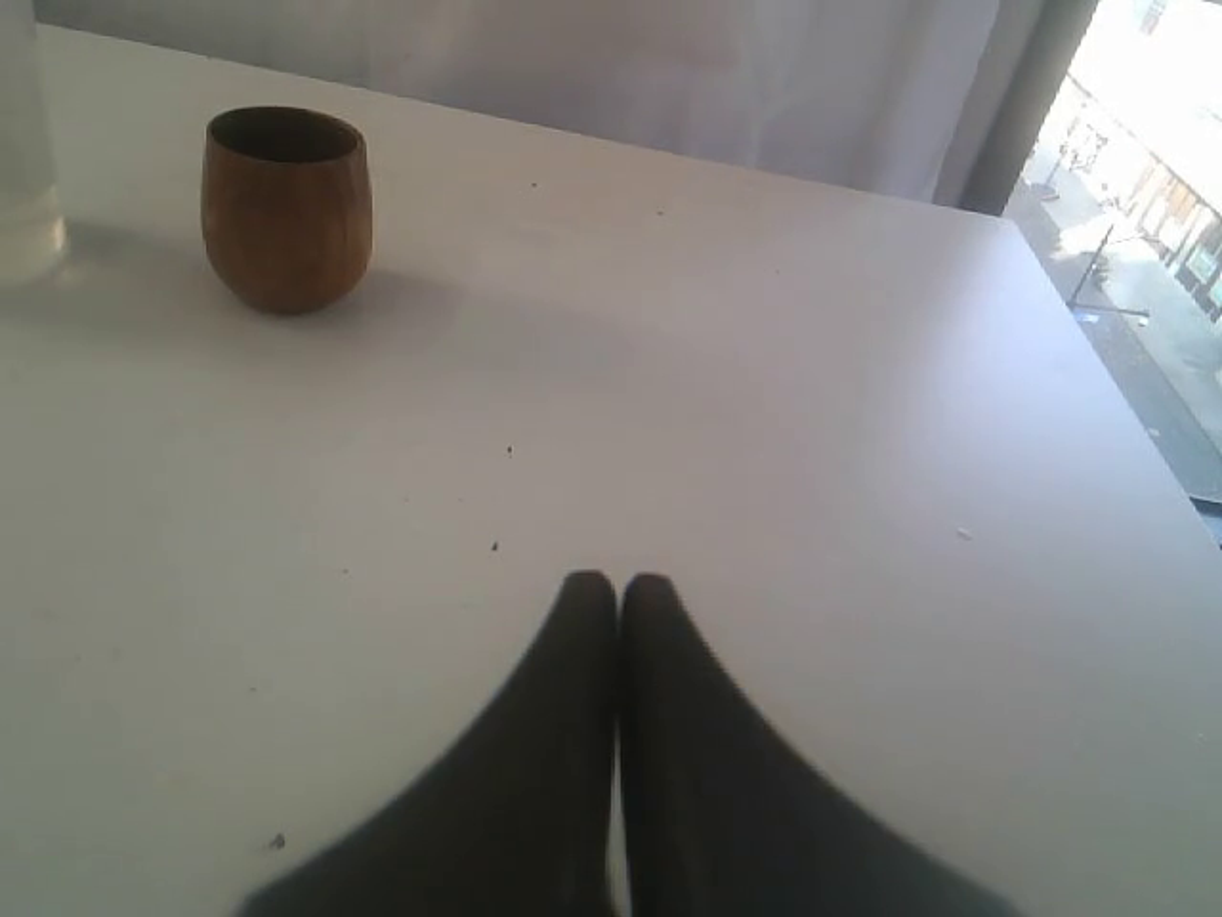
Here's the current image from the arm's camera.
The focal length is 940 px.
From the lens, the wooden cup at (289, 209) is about 41 centimeters away.
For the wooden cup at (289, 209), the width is 8 centimeters.
